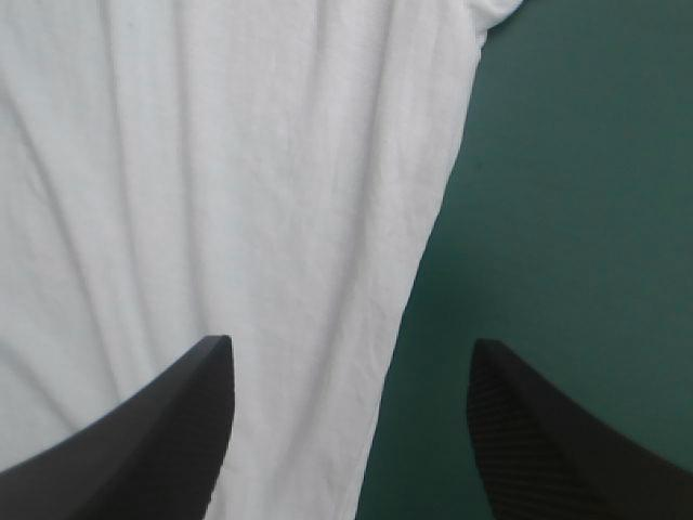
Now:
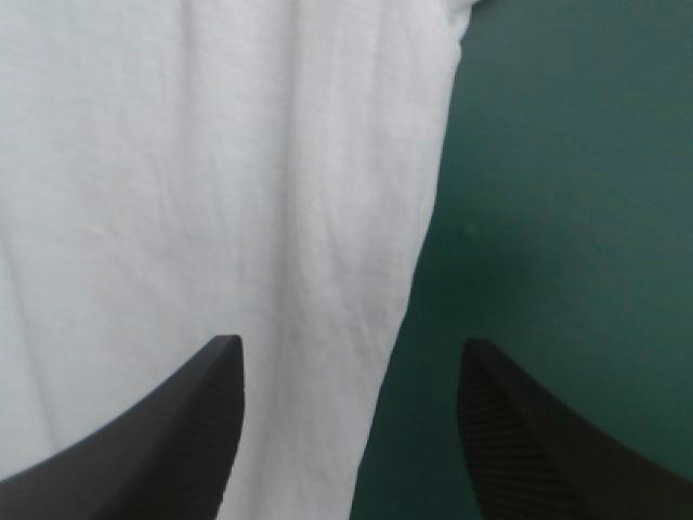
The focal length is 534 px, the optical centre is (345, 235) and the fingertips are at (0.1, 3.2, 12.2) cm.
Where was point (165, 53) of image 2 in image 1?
[303, 50]
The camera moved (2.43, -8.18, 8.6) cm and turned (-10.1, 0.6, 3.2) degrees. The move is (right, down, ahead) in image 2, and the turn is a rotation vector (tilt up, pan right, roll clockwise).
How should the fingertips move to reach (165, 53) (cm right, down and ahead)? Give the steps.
In image 1: (303, 50)
Lens distortion: small
Without the rotation = (303, 50) rotated by (10.1, -0.6, -3.2) degrees = (280, -61)
Shift in x = 280 - 165 = 115 px
Pixels from centre = 280 - 345 = -65 px
Depth = (focal length × move right - pixels from centre × move ahead) / shift = (534 × 2.43 - (-65) × 8.6) / 115 = (1297.62 - (-559)) / 115 = 1856.62 / 115 = 16.1 cm
Right of the camera = (x - centre x) × depth / focal length = (165 - 345) × 16.1 / 534 = -5.4 cm
Down from the camera = (y - centre y) × depth / focal length = (53 - 235) × 16.1 / 534 = -5.5 cm
Offset = (right, down, depth) - fingertips = (-5.4, -5.5, 16.1) - (0.1, 3.2, 12.2) = (-5.5, -8.7, 3.9) cm
Between the fingers? no
